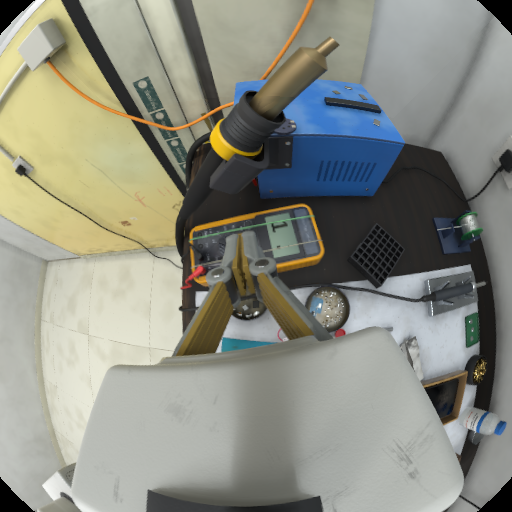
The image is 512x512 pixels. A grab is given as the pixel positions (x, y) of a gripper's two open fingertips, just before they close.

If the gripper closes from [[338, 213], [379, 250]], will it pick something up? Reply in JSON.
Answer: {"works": false, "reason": "finger_hits_object"}

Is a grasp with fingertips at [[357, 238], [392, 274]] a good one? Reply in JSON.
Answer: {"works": true}

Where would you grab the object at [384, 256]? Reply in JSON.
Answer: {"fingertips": [[356, 237], [394, 273]]}

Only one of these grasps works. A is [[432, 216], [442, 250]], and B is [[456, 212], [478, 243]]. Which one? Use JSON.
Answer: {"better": "B", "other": "slips"}

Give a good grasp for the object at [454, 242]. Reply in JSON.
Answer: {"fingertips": [[458, 209], [471, 247]]}

